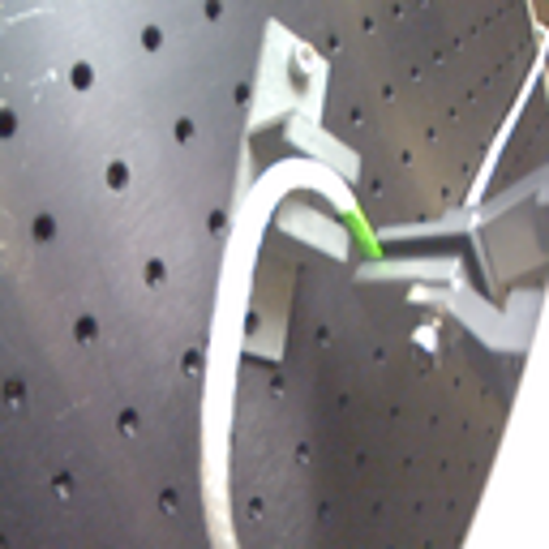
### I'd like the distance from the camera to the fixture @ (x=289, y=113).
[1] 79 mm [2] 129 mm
2

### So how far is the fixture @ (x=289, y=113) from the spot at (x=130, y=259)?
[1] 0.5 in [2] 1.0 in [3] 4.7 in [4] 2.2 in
4

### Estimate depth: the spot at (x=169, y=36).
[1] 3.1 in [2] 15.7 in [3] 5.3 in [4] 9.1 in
3

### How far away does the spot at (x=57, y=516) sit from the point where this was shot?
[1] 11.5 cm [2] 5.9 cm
1

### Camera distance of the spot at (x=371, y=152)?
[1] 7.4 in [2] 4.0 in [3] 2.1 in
1

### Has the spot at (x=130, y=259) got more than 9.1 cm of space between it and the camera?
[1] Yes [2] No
1

